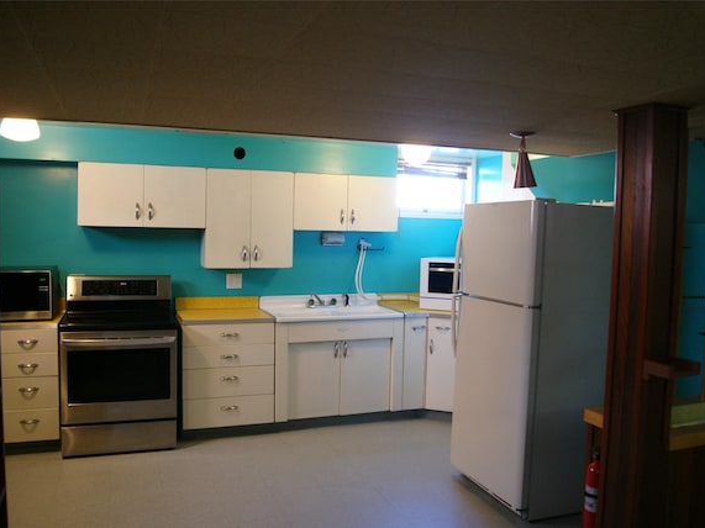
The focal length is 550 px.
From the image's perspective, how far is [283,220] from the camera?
428 centimetres

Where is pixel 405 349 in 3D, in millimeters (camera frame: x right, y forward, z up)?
(422, 4372, -683)

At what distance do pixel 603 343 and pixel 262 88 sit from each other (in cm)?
225

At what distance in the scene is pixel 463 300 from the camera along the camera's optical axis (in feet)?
10.7

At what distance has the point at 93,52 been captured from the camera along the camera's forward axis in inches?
57.3

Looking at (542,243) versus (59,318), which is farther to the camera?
(59,318)

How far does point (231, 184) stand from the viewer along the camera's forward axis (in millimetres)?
4128

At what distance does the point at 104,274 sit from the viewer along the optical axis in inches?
163

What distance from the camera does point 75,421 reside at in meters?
3.55

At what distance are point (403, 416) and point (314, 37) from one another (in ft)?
12.0

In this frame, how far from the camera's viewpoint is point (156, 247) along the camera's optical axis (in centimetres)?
424

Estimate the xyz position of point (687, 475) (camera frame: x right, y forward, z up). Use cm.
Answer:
(134, 221, -85)

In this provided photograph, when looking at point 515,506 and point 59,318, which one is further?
point 59,318

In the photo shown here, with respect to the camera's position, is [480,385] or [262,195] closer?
[480,385]

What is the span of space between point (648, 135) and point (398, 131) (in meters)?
1.02

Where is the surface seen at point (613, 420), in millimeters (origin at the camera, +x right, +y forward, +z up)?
(960, 2027, -576)

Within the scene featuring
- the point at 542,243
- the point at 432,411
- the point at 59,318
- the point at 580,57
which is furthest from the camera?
the point at 432,411

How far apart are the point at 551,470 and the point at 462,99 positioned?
203 centimetres

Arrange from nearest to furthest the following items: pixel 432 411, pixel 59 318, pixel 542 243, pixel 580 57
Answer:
pixel 580 57, pixel 542 243, pixel 59 318, pixel 432 411

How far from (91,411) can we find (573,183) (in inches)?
143

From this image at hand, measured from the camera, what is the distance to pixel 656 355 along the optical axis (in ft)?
6.40

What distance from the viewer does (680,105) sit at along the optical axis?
6.33 ft

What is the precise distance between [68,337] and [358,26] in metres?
3.12
